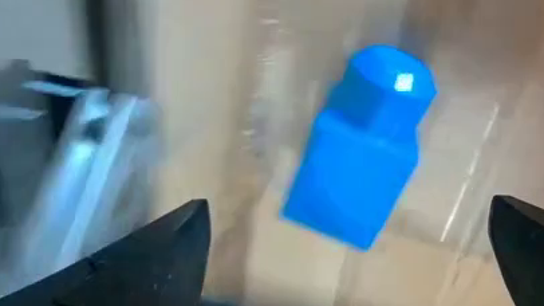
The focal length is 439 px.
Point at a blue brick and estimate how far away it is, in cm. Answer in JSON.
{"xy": [361, 164], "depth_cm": 12.8}
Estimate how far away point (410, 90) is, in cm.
12.2
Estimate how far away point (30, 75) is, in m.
0.180
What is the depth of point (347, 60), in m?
0.151
